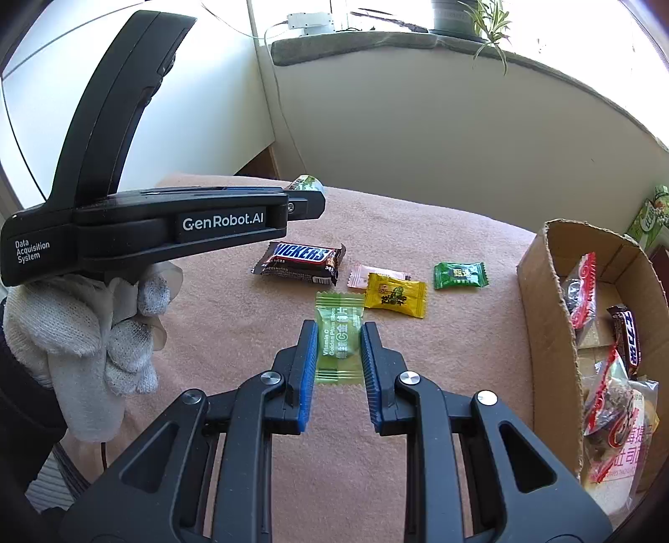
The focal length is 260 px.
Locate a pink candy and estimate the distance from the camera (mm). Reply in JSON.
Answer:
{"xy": [359, 275], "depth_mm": 209}

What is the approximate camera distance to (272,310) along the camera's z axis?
0.651 ft

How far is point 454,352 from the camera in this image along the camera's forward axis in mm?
160

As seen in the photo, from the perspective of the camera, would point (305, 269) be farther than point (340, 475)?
Yes

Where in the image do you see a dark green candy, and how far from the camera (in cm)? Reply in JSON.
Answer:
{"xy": [460, 275], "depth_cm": 19.3}

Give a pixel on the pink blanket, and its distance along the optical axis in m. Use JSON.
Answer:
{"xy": [418, 233], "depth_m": 0.236}

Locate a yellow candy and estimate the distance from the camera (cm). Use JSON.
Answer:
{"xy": [395, 294], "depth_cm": 18.6}

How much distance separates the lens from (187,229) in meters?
0.069

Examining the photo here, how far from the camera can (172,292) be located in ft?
0.394

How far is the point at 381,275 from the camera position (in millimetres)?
197

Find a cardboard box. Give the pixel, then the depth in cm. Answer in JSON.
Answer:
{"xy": [543, 317], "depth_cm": 12.8}

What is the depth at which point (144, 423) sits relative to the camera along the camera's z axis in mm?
132

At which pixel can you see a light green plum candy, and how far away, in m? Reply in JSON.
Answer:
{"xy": [338, 334], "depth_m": 0.116}

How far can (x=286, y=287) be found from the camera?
212mm

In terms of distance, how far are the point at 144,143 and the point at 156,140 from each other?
3.0 centimetres

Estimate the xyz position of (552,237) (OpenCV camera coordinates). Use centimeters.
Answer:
(17.5, -2.1, 15.3)

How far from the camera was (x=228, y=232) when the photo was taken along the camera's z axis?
82mm

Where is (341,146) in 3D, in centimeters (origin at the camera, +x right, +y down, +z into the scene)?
(1.5, -31.9, 65.3)

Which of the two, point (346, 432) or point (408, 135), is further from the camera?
point (408, 135)

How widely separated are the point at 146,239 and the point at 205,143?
1.864 feet

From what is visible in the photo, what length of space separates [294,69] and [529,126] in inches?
23.25

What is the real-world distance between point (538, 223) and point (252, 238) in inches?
30.71

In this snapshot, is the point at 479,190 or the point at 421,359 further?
the point at 479,190
